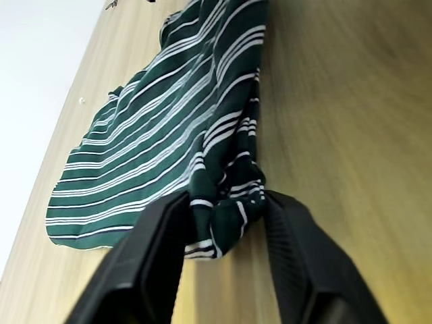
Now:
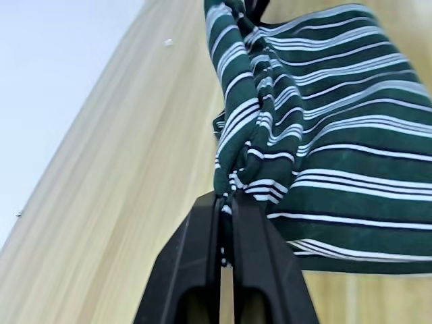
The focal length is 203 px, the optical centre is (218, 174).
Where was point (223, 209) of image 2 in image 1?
on the gripper
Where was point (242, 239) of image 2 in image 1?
on the gripper
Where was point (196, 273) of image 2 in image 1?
on the gripper
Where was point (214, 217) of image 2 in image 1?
on the gripper
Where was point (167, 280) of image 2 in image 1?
on the gripper
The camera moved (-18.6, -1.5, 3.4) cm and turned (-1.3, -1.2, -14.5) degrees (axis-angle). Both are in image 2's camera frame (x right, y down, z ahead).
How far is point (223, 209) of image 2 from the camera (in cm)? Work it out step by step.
Same point in image 1: it moves with the camera, so can't triangulate
Depth by eye ~ 8.1 cm
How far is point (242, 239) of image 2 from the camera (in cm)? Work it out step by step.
Same point in image 1: it moves with the camera, so can't triangulate
Depth by eye ~ 6.3 cm
